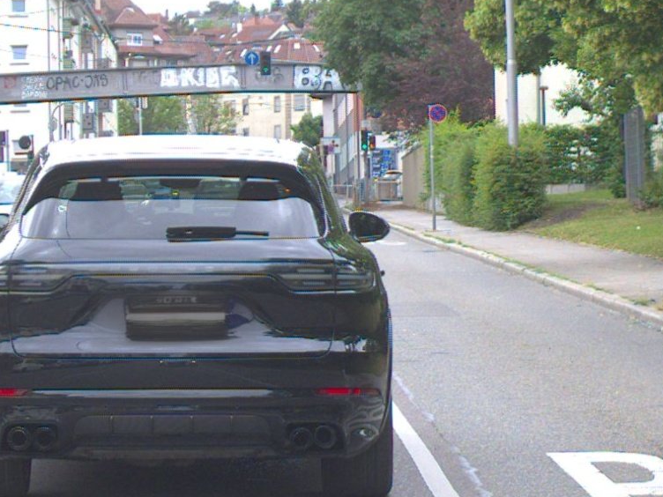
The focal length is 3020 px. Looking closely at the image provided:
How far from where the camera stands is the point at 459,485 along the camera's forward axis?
14.6 metres

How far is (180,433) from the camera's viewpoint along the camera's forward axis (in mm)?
12483

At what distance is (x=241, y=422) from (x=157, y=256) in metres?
0.77

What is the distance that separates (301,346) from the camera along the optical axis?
1263cm

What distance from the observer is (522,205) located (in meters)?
67.1

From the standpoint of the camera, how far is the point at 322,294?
41.8 feet

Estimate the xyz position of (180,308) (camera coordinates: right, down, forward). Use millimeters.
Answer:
(-627, 247, 12483)

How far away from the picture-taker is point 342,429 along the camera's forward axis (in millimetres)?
12647

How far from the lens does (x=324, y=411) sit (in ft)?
41.4

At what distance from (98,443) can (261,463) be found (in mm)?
695

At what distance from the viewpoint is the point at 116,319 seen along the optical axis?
12.6 m

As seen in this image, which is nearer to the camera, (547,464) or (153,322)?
(153,322)

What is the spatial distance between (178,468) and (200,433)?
333 mm

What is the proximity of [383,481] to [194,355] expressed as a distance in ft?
3.77

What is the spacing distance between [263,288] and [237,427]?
0.59 m

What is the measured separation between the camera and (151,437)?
12480 millimetres

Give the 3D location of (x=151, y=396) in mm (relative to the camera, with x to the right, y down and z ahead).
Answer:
(-747, 607, 12522)

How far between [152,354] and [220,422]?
0.44m

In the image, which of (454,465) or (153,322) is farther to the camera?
(454,465)

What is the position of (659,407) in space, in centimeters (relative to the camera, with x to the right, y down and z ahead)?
(210, 102, 1948)
